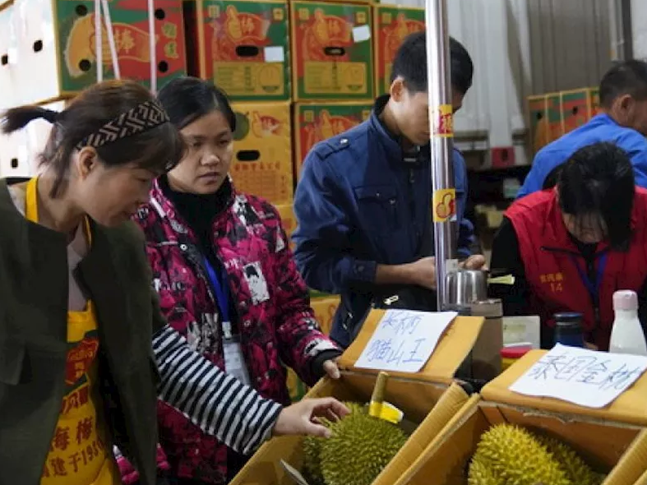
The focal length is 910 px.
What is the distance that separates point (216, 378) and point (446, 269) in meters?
0.49

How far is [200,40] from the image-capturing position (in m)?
3.51

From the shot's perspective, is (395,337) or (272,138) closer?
(395,337)

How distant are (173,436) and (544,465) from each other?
850 mm

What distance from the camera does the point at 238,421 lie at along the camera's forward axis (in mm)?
1615

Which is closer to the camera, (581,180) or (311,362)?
(311,362)

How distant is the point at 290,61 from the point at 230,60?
27cm

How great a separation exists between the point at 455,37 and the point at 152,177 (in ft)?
14.4

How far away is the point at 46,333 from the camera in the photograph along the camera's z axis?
4.70 feet

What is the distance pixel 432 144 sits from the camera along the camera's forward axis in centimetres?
179

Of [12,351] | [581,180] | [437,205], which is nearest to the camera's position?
[12,351]

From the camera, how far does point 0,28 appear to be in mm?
3739

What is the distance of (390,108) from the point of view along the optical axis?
92.7 inches

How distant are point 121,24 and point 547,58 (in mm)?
3291

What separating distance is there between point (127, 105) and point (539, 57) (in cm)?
476

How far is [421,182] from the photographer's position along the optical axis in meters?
2.40

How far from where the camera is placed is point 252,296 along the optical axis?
1869 millimetres

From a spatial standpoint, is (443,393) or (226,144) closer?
(443,393)

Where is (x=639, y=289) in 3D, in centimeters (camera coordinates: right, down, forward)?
(83, 12, 238)

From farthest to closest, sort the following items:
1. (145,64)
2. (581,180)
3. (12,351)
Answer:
(145,64) → (581,180) → (12,351)

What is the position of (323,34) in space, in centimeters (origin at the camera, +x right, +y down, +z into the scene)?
(0, -86, 379)

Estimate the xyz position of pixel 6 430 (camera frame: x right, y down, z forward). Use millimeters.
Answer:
(-488, 290, 1412)

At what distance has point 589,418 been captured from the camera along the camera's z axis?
1249 millimetres
